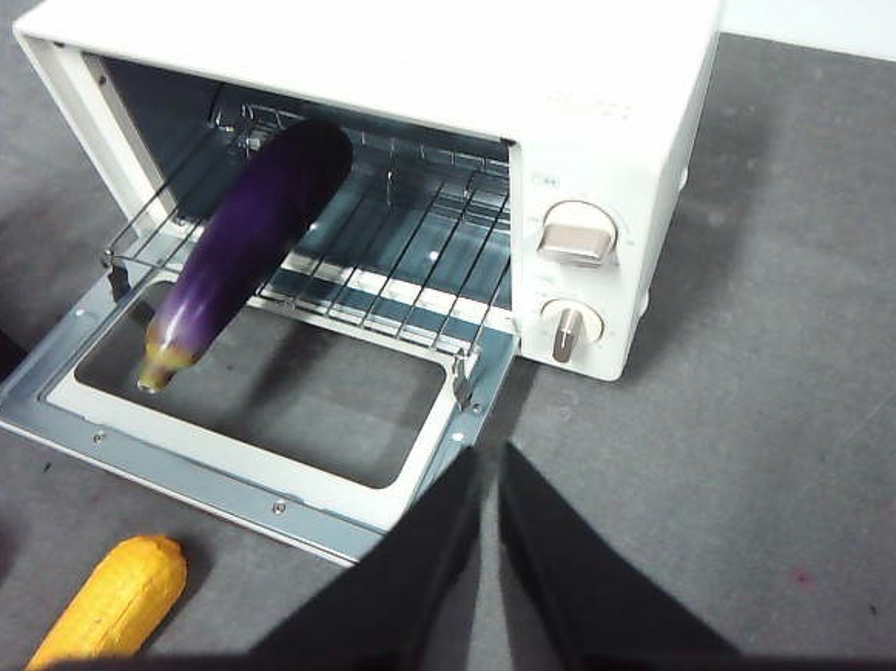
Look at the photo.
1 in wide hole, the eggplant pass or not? no
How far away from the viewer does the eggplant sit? 16.6 in
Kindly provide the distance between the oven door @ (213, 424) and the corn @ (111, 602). 5.0 in
